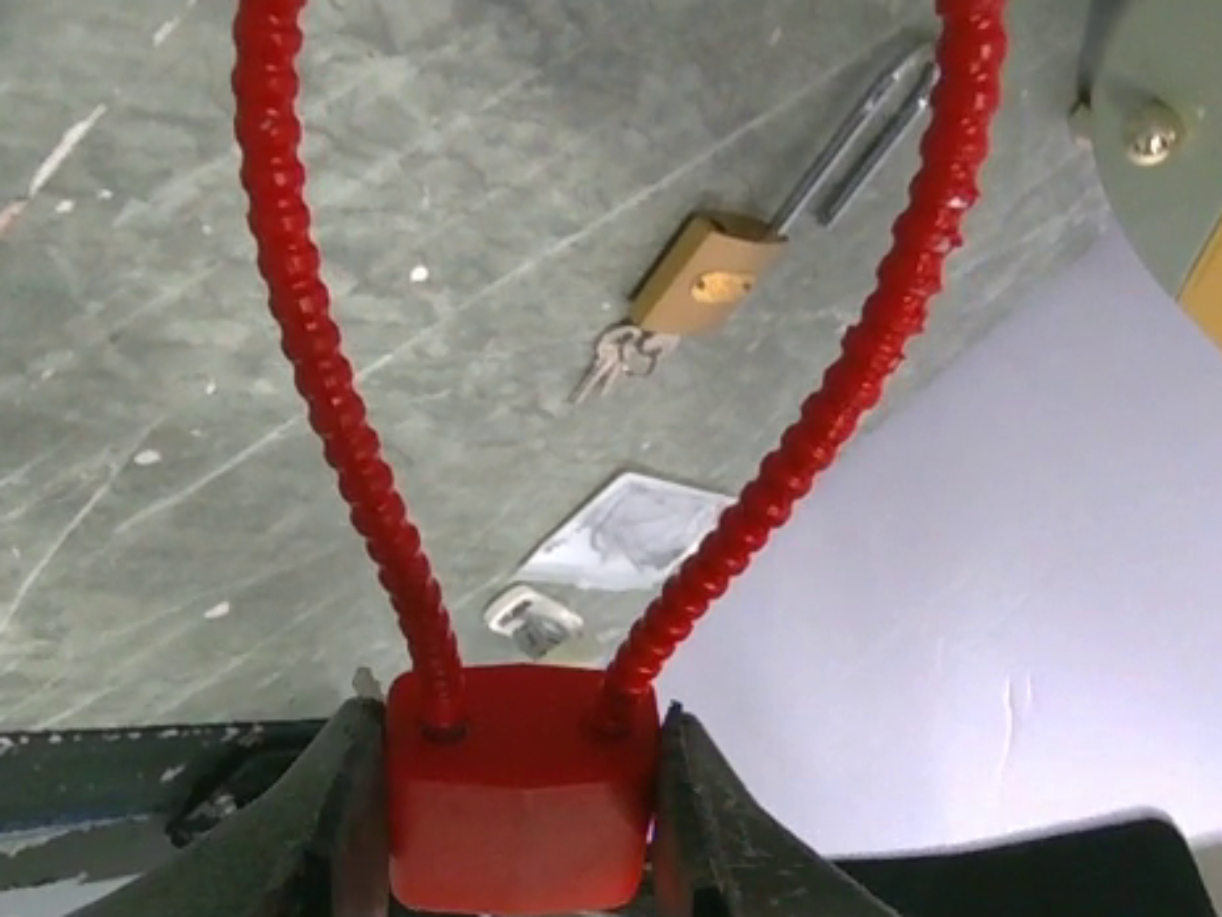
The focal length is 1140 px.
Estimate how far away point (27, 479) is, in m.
0.305
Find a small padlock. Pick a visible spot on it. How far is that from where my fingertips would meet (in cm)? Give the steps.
Where the fingertips would meet: at (539, 729), depth ≈ 14.9 cm
Small padlock: at (724, 248), depth ≈ 40.2 cm
Ahead = object depth - fingertip depth = 40.2 - 14.9 = 25.3 cm
Right of the fingertips ≈ 5.5 cm
Down from the fingertips ≈ -14.1 cm
Total distance = √(ahead² + right² + down²) = √(25.3² + 5.5² + (-14.1)²) = 29.5 cm
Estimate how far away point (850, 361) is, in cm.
10.2
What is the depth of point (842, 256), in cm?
50.2
